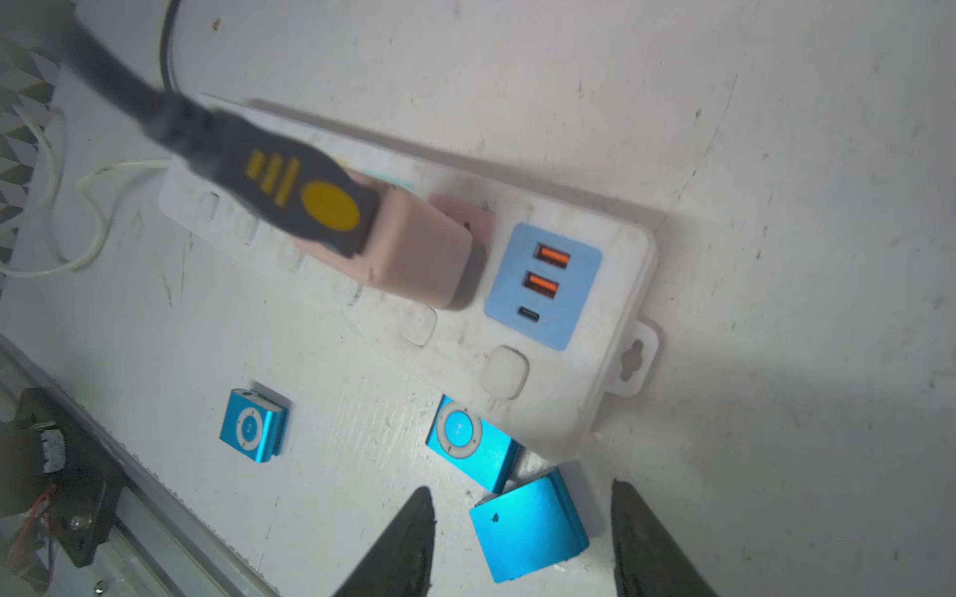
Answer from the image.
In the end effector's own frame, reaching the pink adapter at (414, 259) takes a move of 25 mm left, 55 mm up and 33 mm forward.
